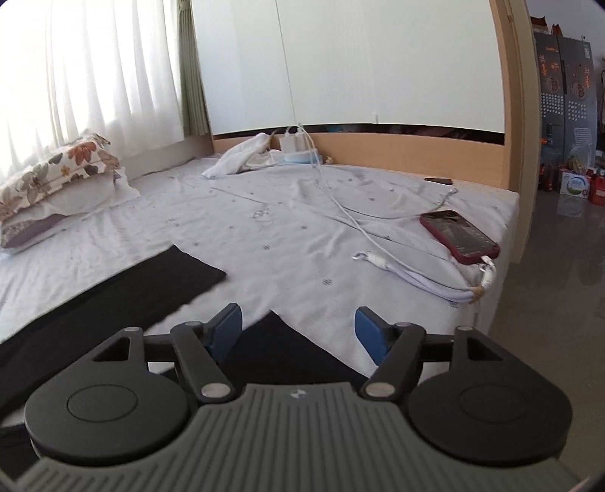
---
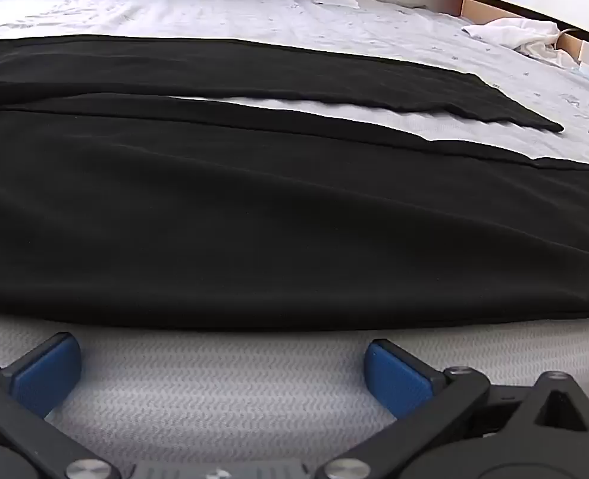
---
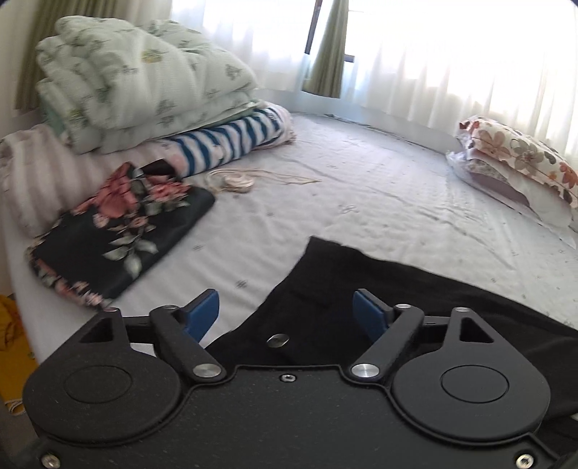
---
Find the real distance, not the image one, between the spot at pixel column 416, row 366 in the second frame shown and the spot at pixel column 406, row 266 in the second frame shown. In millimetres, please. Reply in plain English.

A string stretched from the spot at pixel column 416, row 366 in the second frame shown to the spot at pixel column 406, row 266 in the second frame shown would measure 94 millimeters.

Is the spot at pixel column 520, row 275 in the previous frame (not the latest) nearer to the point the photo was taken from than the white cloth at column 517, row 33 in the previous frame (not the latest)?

yep

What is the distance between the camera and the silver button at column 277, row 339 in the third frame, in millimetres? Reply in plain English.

From the lens, the silver button at column 277, row 339 in the third frame is about 241 millimeters away.

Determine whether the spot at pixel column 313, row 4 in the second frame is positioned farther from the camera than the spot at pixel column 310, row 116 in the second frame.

yep

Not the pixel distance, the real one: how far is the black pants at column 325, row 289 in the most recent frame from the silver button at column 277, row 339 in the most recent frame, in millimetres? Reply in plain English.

The 3D distance between the black pants at column 325, row 289 in the most recent frame and the silver button at column 277, row 339 in the most recent frame comes to 98 millimeters.

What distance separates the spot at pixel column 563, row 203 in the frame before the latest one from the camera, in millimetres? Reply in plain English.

Judging by eye, the spot at pixel column 563, row 203 in the frame before the latest one is 297 millimeters from the camera.

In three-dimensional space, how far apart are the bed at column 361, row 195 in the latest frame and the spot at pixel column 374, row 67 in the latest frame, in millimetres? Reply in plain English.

As the crow flies, the bed at column 361, row 195 in the latest frame to the spot at pixel column 374, row 67 in the latest frame is 1257 millimeters.

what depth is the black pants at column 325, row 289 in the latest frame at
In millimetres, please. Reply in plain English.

The black pants at column 325, row 289 in the latest frame is at a depth of 315 millimeters.

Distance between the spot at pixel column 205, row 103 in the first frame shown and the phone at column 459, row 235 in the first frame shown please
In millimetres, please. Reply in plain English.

The estimated distance from the phone at column 459, row 235 in the first frame shown to the spot at pixel column 205, row 103 in the first frame shown is 1580 millimeters.

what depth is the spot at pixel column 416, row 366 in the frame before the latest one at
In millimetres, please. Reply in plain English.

The z-distance from the camera to the spot at pixel column 416, row 366 in the frame before the latest one is 113 millimeters.

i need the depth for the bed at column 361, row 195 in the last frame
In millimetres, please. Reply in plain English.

The z-distance from the camera to the bed at column 361, row 195 in the last frame is 620 millimeters.

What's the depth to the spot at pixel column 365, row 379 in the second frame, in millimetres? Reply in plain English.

The distance between the lens and the spot at pixel column 365, row 379 in the second frame is 149 millimeters.

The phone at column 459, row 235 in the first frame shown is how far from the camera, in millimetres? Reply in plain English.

From the lens, the phone at column 459, row 235 in the first frame shown is about 395 millimeters away.

